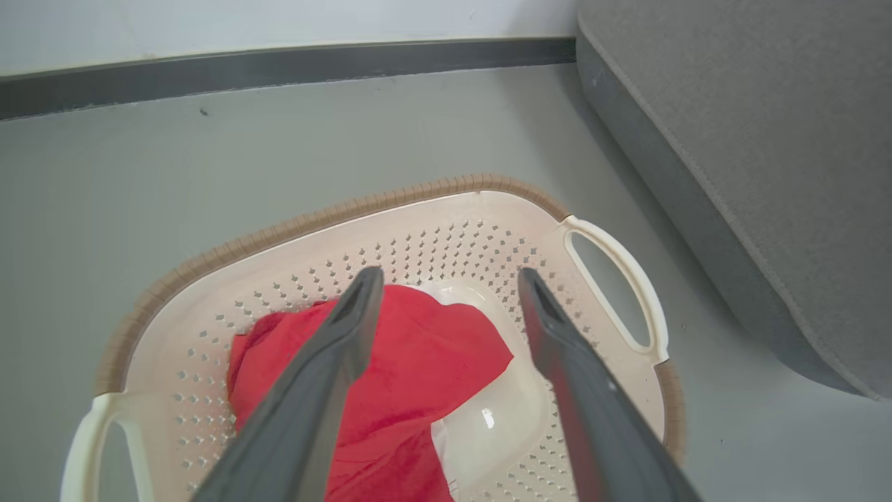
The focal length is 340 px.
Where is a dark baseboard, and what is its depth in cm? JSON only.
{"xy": [279, 66], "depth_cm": 41.3}
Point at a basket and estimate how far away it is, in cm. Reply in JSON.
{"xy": [334, 210], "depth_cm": 21.3}
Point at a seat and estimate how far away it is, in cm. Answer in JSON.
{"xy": [766, 140], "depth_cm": 28.5}
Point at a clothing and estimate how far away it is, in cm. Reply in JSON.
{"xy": [418, 363], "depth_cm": 27.4}
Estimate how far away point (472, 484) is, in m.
0.289
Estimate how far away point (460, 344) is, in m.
0.294
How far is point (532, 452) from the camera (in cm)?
29.9
